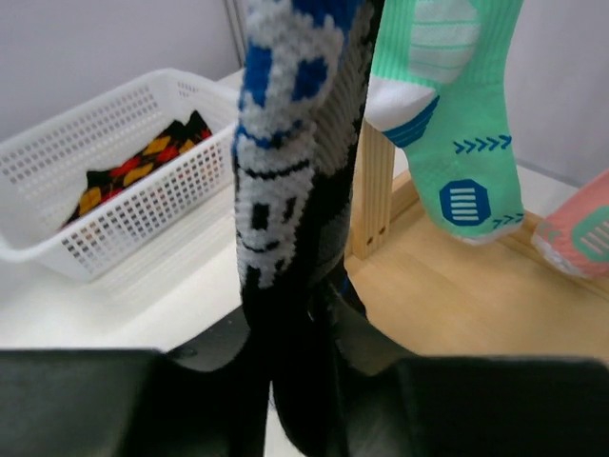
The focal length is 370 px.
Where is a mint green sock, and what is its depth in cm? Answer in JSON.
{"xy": [436, 100], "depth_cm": 27.1}
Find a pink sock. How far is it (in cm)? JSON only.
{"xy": [572, 238], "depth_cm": 31.7}
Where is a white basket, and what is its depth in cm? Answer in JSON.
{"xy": [45, 162], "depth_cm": 54.5}
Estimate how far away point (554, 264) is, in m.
0.337
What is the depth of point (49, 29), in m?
0.624
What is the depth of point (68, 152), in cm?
56.3
